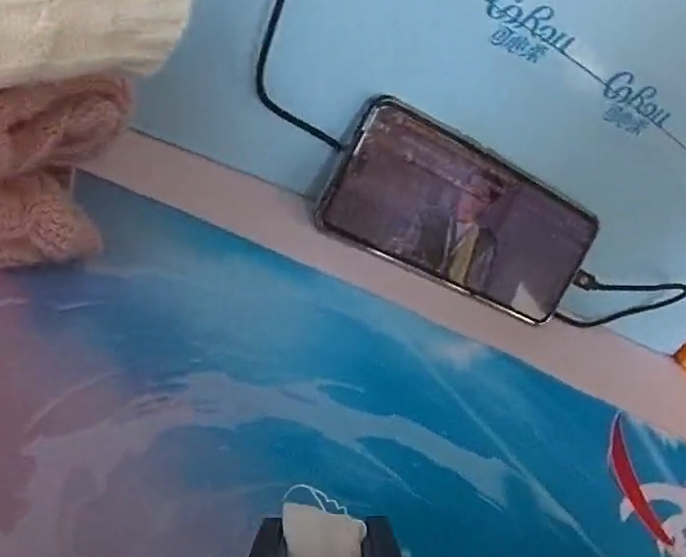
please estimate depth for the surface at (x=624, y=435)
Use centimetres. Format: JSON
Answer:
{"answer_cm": 38.5}
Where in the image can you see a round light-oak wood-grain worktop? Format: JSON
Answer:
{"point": null}
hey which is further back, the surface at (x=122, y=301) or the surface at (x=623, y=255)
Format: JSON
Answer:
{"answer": "surface at (x=623, y=255)"}
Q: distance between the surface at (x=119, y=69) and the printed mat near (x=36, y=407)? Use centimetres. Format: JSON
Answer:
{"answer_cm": 9.7}
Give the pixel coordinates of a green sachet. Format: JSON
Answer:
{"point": null}
